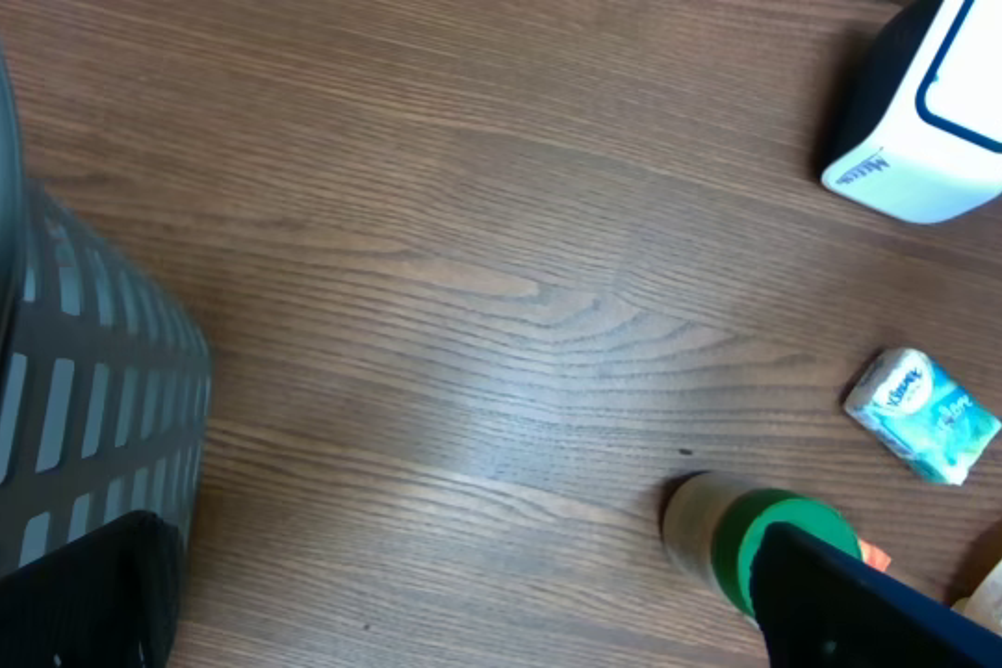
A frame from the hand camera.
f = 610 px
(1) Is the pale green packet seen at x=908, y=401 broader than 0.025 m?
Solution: yes
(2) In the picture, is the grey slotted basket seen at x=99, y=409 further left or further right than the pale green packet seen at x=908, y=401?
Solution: left
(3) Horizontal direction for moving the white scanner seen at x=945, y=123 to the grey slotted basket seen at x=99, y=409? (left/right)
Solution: left
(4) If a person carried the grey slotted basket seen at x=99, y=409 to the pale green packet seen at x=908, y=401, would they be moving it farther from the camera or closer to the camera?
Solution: farther
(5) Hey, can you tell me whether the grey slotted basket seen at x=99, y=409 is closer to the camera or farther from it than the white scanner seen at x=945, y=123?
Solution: closer
